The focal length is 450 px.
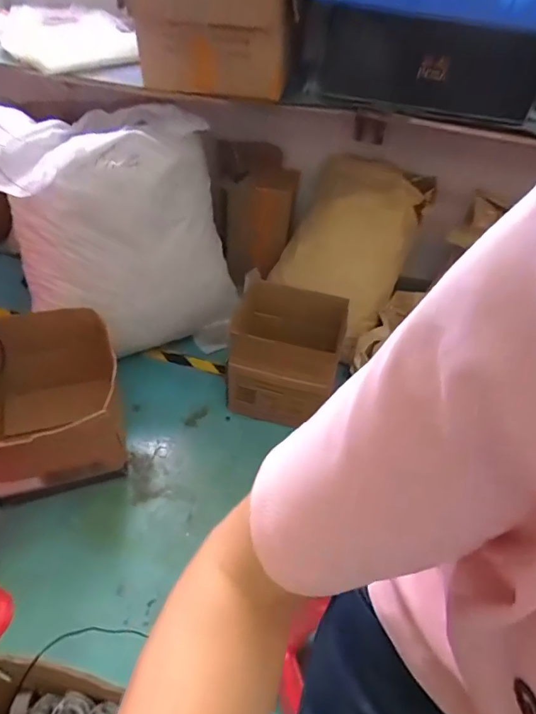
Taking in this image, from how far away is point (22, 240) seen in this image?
1117 millimetres

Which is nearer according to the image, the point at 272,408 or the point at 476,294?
the point at 476,294

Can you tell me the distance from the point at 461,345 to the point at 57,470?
1.001 metres

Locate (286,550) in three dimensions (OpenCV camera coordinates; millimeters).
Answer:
(9, 89, 208)

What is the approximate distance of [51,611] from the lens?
39.22 inches

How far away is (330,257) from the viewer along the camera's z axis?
1.360 m

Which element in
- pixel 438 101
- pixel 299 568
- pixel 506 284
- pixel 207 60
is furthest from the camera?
pixel 438 101

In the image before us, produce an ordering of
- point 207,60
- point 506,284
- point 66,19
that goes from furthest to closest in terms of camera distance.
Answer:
point 66,19 > point 207,60 > point 506,284

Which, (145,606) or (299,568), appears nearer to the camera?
(299,568)

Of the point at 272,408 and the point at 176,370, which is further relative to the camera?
the point at 176,370

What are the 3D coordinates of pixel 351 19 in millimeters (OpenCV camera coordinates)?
(163, -654, 847)

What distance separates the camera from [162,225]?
3.507ft

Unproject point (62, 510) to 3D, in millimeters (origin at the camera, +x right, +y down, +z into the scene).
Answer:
(-462, 346, 1032)

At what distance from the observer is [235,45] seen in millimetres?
897

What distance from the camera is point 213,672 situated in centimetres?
20.3

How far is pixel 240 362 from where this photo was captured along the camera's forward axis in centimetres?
109.9

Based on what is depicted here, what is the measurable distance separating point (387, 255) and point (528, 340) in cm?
129.5

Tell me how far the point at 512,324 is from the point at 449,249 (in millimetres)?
1426

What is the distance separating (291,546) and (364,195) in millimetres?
1198

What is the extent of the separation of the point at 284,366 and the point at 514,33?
822 millimetres

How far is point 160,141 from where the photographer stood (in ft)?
3.395

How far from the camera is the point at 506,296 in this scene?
134 mm

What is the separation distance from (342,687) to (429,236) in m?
1.240
